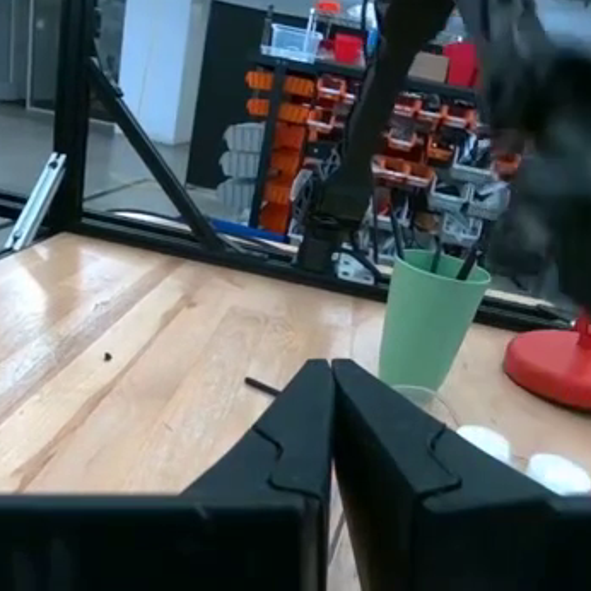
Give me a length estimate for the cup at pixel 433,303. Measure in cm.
12 cm
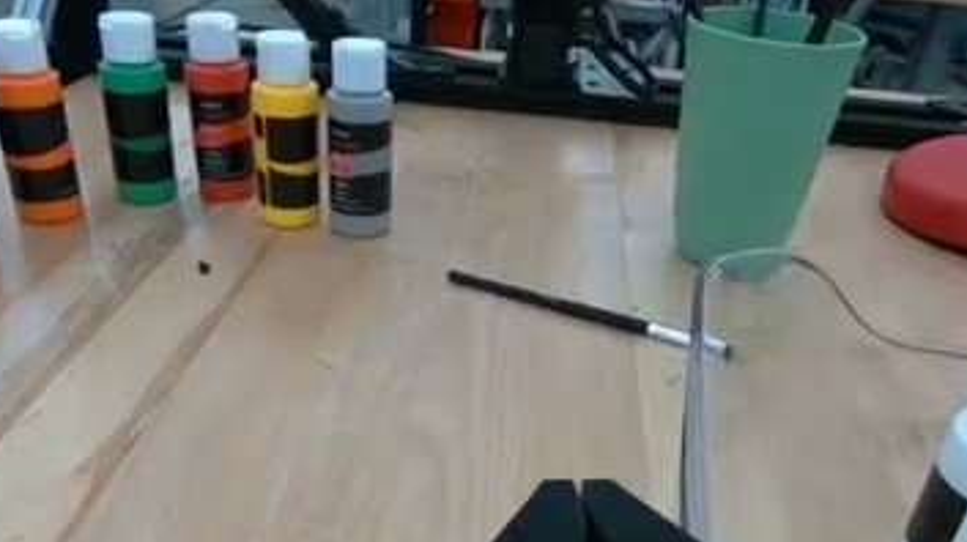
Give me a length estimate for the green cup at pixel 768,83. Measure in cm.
12 cm
